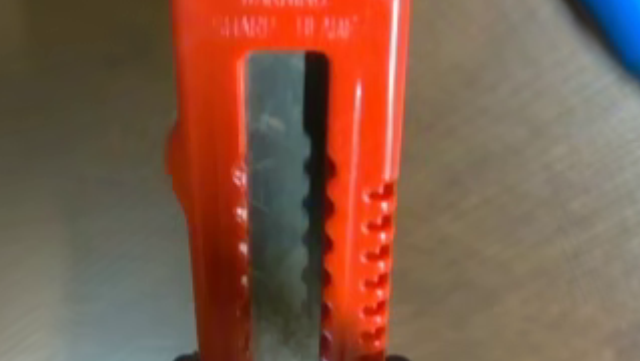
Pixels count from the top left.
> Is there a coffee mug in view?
No, there is no coffee mug in view.
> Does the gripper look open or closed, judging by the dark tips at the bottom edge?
Open, tips spread apart
> Could you estimate how far pixel (289, 327) is from the camera, in mm? Answer in JSON.
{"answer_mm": 78}
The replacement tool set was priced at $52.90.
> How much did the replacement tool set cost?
$52.90
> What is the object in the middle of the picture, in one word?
Knife
> How far away from the viewer does pixel (636, 215) sit, in mm? Answer in JSON.
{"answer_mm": 131}
> I want to know how far the red-orange plastic snap-blade utility knife at pixel (291, 91) is from the camera. Report lengths in mm. Answer in JSON.
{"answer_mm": 67}
